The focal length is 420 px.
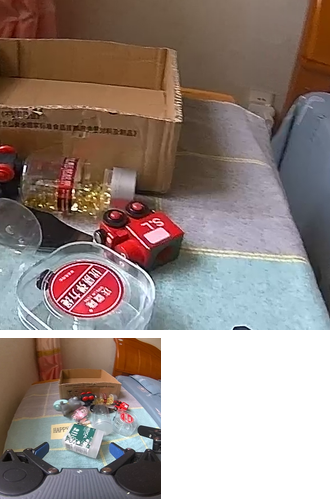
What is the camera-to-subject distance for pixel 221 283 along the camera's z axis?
0.309 meters

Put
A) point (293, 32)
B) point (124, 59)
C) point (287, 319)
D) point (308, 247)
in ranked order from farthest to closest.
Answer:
1. point (293, 32)
2. point (308, 247)
3. point (124, 59)
4. point (287, 319)

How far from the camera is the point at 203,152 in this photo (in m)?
0.475

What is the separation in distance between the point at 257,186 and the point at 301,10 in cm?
94.9

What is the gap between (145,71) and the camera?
57.2 centimetres

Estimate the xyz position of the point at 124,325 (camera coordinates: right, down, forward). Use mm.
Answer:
(-21, 88, 219)

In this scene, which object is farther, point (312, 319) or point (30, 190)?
point (30, 190)

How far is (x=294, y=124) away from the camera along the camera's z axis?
111.0 cm

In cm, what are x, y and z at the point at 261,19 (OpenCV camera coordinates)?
(30.0, -44.2, 119.9)

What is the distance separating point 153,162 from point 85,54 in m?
0.261

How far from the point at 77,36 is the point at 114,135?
37.84 inches

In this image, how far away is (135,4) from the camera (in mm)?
1171

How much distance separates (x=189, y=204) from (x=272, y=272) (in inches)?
4.01

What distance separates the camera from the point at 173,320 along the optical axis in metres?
0.272

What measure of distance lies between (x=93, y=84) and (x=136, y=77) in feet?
0.199

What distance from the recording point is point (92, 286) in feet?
0.777

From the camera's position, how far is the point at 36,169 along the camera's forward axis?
32.6cm

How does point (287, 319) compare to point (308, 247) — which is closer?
point (287, 319)

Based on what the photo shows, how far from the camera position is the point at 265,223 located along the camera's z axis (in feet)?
1.256

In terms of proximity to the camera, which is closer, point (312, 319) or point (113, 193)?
point (312, 319)

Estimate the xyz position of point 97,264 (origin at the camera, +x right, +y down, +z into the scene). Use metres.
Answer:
(-0.042, 0.061, 0.252)

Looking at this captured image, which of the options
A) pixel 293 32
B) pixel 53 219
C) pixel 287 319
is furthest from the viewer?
pixel 293 32

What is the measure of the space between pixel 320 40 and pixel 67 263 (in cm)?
99.7
